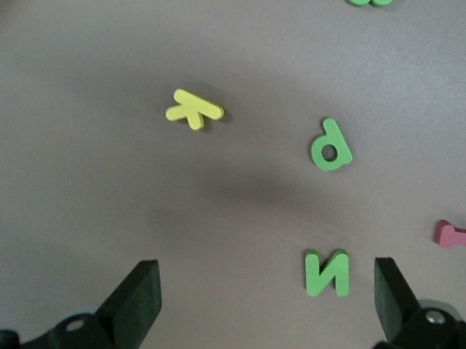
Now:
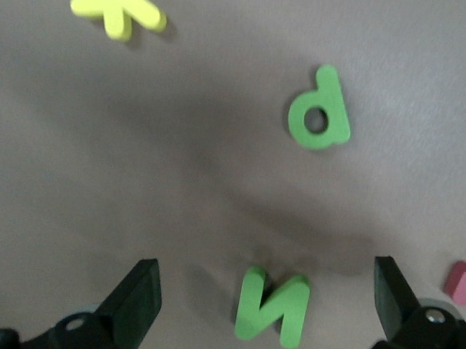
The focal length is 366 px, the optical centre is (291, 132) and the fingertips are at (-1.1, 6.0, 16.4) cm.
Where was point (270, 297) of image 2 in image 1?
[324, 266]
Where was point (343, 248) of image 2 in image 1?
[363, 227]
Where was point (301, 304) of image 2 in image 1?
[345, 267]
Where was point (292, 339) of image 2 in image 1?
[344, 290]
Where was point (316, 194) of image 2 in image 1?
[339, 197]
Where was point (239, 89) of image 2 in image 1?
[277, 142]
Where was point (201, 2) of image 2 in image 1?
[243, 94]
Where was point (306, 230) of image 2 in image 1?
[338, 221]
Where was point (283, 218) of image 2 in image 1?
[322, 216]
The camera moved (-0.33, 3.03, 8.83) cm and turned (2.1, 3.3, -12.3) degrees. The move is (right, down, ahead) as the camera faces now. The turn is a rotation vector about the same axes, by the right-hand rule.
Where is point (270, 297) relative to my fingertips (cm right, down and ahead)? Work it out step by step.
Match in image 1: (324, 266)
Lens distortion: small
Corrected for the turn = (324, 266) rotated by (-2.1, -3.3, 12.3) degrees = (272, 283)
Parallax in y = 283 - 297 = -14 px
Pixels from centre = 283 - 132 = 151 px
Depth = (focal length × move down - pixels from centre × move ahead) / parallax = (366 × 3.03 - 151 × 8.83) / (-14) = (1108.98 - 1333.33) / (-14) = -224.35 / (-14) = 16.0 cm
Right of the camera = (x - centre x) × depth / focal length = (270 - 291) × 16.0 / 366 = -0.9 cm
Down from the camera = (y - centre y) × depth / focal length = (297 - 132) × 16.0 / 366 = 7.2 cm
From the fingertips = (right, down, depth) - fingertips = (-0.9, 7.2, 16.0) - (-1.1, 6.0, 16.4) = (0.2, 1.2, -0.4) cm
Between the fingers? maybe
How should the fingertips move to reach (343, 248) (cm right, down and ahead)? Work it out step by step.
Match in image 1: (363, 227)
Lens distortion: small
Corrected for the turn = (363, 227) rotated by (-2.1, -3.3, 12.3) degrees = (319, 252)
Parallax in x = 319 - 343 = -24 px
Pixels from centre = 319 - 291 = 28 px
Depth = (focal length × move right - pixels from centre × move ahead) / parallax = (366 × (-0.33) - 28 × 8.83) / (-24) = (-120.78 - 247.24) / (-24) = -368.02 / (-24) = 15.3 cm
Right of the camera = (x - centre x) × depth / focal length = (343 - 291) × 15.3 / 366 = 2.2 cm
Down from the camera = (y - centre y) × depth / focal length = (248 - 132) × 15.3 / 366 = 4.8 cm
From the fingertips = (right, down, depth) - fingertips = (2.2, 4.8, 15.3) - (-1.1, 6.0, 16.4) = (3.3, -1.2, -1.1) cm
Between the fingers? maybe
